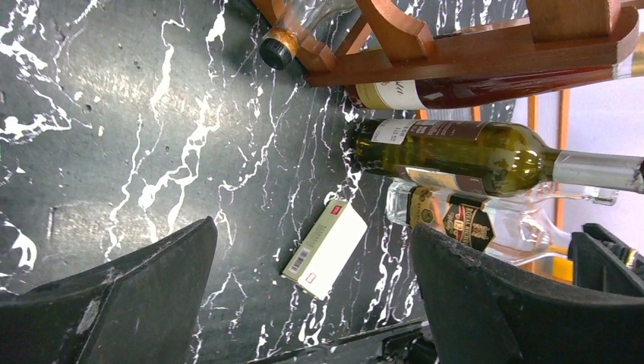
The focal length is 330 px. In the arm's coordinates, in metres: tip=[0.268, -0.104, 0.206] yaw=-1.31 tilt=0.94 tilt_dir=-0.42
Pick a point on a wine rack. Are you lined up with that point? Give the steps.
Wine rack: at (578, 33)
Where the gripper would land if lowered straight down: (171, 171)
Gap right in the picture ≈ 0.148 m
Gap up in the picture ≈ 0.095 m
Picture right, in the arm's axes = (cos(yaw), sin(yaw)) = (cos(-1.31), sin(-1.31)) = (0.258, -0.966)
Picture up, in the arm's axes = (-sin(yaw), cos(yaw)) = (0.966, 0.258)
Move = gap right × picture right + gap up × picture up = 0.148 × (0.258, -0.966) + 0.095 × (0.966, 0.258) = (0.130, -0.118) m
New position = tip + move = (0.268, -0.104) + (0.130, -0.118) = (0.398, -0.222) m
Distance to move = √(0.130² + (-0.118)²) = 0.176 m
Lined up (within 0.02 m)? 0.176 ≥ 0.02, so no
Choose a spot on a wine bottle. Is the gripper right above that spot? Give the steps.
Wine bottle: at (484, 158)
Where the gripper would land if lowered straight down: (171, 171)
Gap right in the picture ≈ 0.227 m
Gap up in the picture ≈ 0.011 m
Picture right, in the arm's axes = (cos(yaw), sin(yaw)) = (cos(-1.31), sin(-1.31)) = (0.258, -0.966)
Picture up, in the arm's axes = (-sin(yaw), cos(yaw)) = (0.966, 0.258)
Move = gap right × picture right + gap up × picture up = 0.227 × (0.258, -0.966) + 0.011 × (0.966, 0.258) = (0.069, -0.216) m
New position = tip + move = (0.268, -0.104) + (0.069, -0.216) = (0.337, -0.320) m
Distance to move = √(0.069² + (-0.216)²) = 0.227 m
Lined up (within 0.02 m)? 0.227 ≥ 0.02, so no
